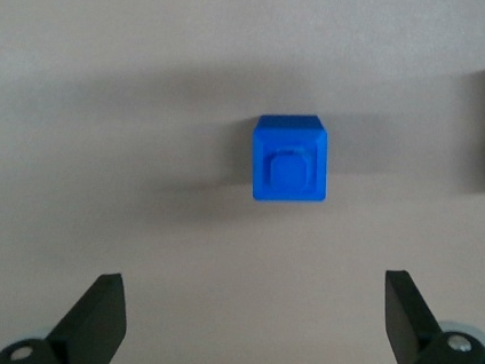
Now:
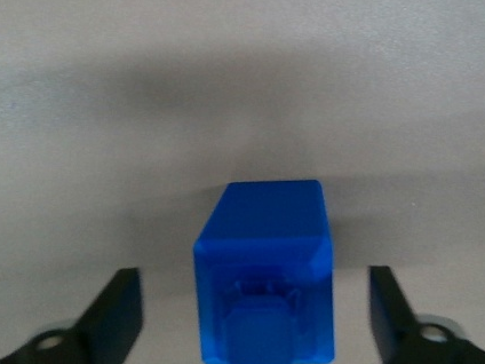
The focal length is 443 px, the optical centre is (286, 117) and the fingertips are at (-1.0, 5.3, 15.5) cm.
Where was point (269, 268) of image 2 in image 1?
[294, 142]
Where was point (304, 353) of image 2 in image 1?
[310, 189]
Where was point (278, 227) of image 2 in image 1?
[297, 126]
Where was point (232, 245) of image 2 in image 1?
[274, 131]
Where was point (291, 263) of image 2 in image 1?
[306, 140]
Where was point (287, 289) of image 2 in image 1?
[303, 152]
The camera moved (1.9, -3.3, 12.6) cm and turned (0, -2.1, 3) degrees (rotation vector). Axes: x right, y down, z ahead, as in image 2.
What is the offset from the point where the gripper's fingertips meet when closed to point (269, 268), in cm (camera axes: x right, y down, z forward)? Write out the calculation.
In image 1: (294, 142)
Lens distortion: small
Corrected for the turn = (294, 142) rotated by (0, 2.1, -3) degrees = (312, 141)
Shift in y = 141 - 268 = -127 px
Pixels from centre = 141 - 117 = 24 px
Depth = (focal length * move down - pixels from centre * move ahead) / shift = (443 * (-3.3) - 24 * 12.6) / (-127) = (-1461.9 - 302.4) / (-127) = -1764.3 / (-127) = 13.9 cm
Right of the camera = (x - centre x) * depth / focal length = (269 - 286) * 13.9 / 443 = -0.5 cm
Down from the camera = (y - centre y) * depth / focal length = (268 - 117) * 13.9 / 443 = 4.7 cm
Offset = (right, down, depth) - fingertips = (-0.5, 4.7, 13.9) - (-1.0, 5.3, 15.5) = (0.5, -0.6, -1.6) cm
Would the fingertips close on that exact spot? yes
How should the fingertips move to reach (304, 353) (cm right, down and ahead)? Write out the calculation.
In image 1: (310, 189)
Lens distortion: small
Corrected for the turn = (310, 189) rotated by (0, 2.1, -3) degrees = (330, 187)
Shift in y = 187 - 353 = -166 px
Pixels from centre = 187 - 117 = 70 px
Depth = (focal length * move down - pixels from centre * move ahead) / shift = (443 * (-3.3) - 70 * 12.6) / (-166) = (-1461.9 - 882) / (-166) = -2343.9 / (-166) = 14.1 cm
Right of the camera = (x - centre x) * depth / focal length = (304 - 286) * 14.1 / 443 = 0.6 cm
Down from the camera = (y - centre y) * depth / focal length = (353 - 117) * 14.1 / 443 = 7.5 cm
Offset = (right, down, depth) - fingertips = (0.6, 7.5, 14.1) - (-1.0, 5.3, 15.5) = (1.6, 2.2, -1.4) cm
Would the fingertips close on that exact spot? no
